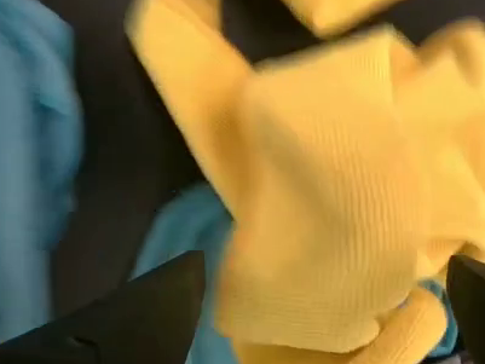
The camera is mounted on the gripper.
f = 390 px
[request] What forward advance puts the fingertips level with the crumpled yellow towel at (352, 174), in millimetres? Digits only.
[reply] 26
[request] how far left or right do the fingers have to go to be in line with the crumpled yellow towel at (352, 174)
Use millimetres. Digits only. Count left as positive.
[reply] -8
